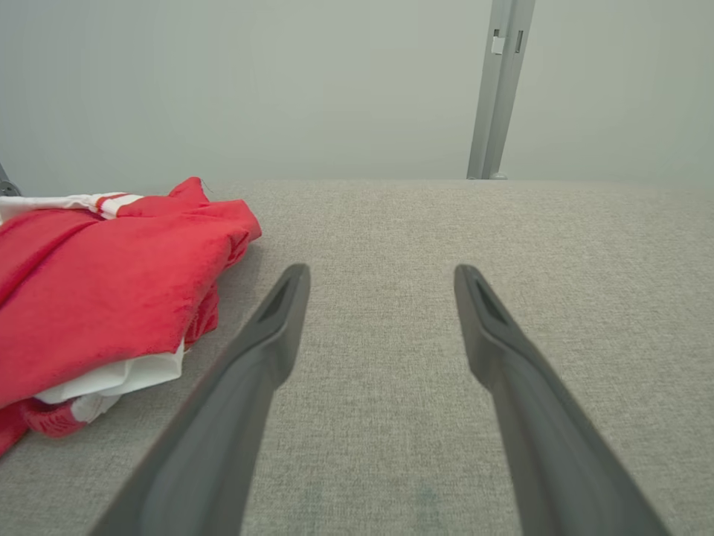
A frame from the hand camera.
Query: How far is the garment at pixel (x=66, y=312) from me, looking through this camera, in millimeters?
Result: roughly 161 mm
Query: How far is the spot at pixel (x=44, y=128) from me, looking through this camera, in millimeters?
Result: roughly 692 mm
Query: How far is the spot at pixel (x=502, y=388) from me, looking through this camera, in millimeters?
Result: roughly 73 mm
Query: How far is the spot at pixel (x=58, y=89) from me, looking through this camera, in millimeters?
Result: roughly 647 mm
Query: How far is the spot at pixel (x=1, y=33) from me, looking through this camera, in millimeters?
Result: roughly 587 mm
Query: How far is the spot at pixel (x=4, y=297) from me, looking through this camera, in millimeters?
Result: roughly 169 mm
